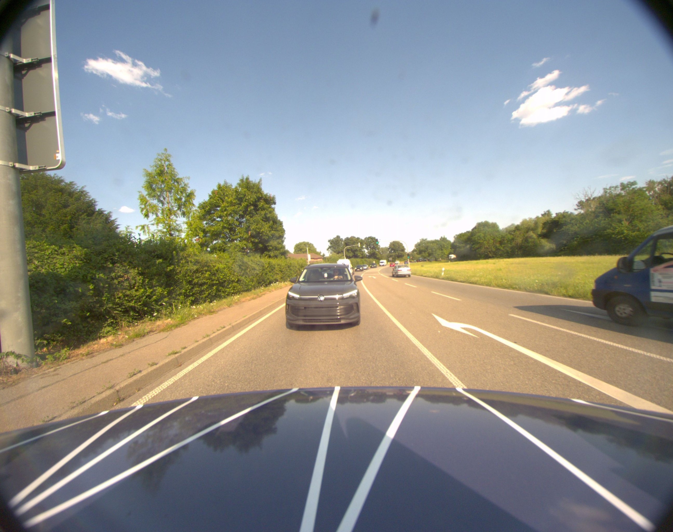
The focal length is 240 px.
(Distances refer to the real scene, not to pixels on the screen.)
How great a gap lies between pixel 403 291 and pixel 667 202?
3075 inches

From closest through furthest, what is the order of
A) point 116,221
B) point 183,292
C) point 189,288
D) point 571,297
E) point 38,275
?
point 38,275, point 183,292, point 189,288, point 571,297, point 116,221

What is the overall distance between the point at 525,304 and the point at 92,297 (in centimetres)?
1253

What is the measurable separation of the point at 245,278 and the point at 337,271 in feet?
27.8

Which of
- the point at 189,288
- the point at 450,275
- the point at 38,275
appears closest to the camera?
the point at 38,275

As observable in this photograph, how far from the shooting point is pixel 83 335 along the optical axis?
4916 millimetres

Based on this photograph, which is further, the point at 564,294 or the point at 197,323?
the point at 564,294

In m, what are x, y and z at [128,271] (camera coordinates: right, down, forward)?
(-5.25, 0.07, 5.93)

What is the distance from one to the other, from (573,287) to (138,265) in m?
15.8

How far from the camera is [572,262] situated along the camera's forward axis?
22704 millimetres

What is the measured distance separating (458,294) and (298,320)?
9.64 meters

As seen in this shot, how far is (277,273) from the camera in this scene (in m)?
19.0

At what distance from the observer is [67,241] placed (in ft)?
19.9

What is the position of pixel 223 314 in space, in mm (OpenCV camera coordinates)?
(-3846, 1554, 7961)

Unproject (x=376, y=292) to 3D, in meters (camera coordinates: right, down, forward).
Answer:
(2.33, 1.39, 14.11)

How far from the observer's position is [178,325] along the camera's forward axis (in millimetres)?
6341

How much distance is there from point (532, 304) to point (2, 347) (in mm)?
13409

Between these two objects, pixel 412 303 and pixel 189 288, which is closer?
pixel 189 288

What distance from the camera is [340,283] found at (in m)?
7.62

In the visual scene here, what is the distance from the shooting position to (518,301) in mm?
9033

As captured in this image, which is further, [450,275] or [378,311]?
[450,275]

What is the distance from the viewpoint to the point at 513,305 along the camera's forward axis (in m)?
8.48

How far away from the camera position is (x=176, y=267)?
25.6ft
